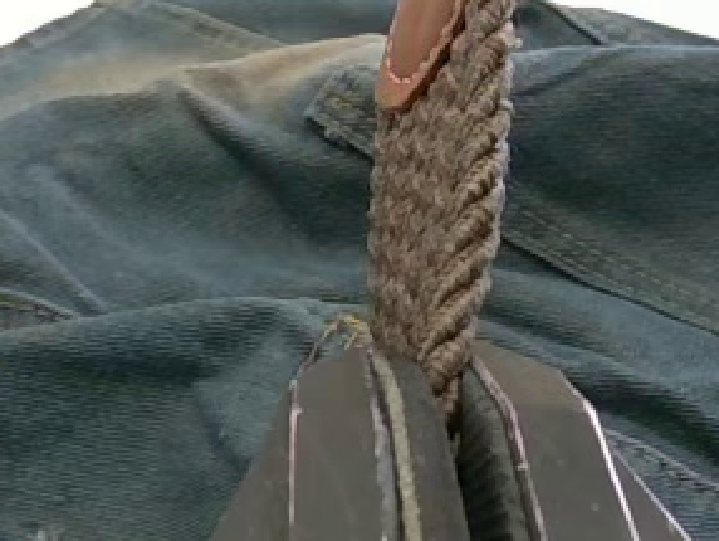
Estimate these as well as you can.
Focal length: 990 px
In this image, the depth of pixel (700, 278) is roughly 9.4 inches.
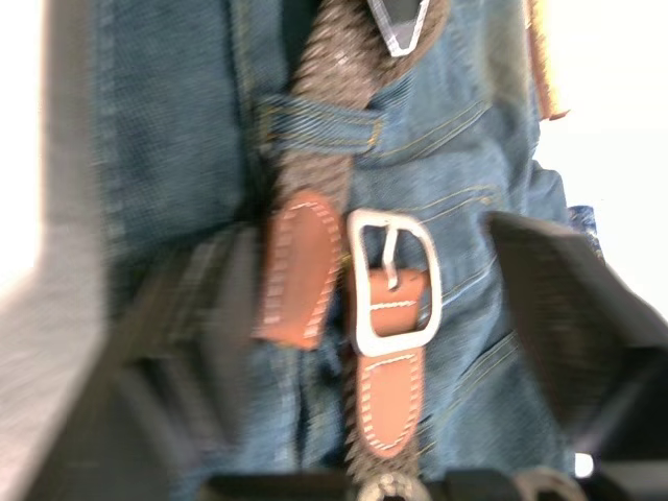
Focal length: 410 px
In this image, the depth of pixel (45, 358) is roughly 3.3 inches.
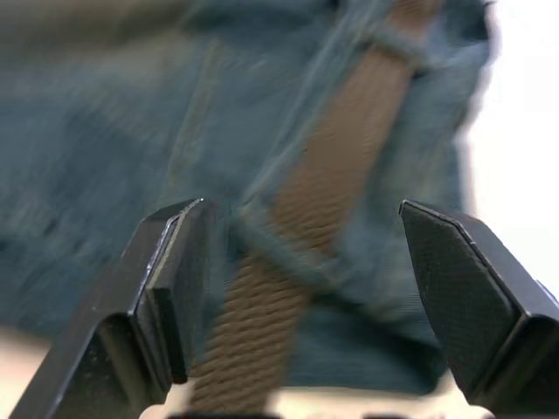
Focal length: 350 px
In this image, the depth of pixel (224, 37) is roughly 7.8 inches.
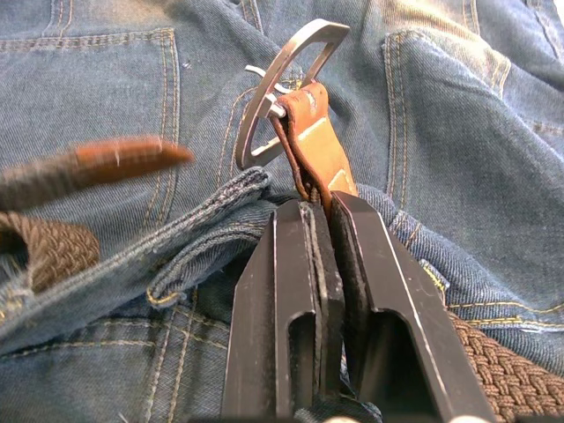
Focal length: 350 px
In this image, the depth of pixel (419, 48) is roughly 8.5 inches.
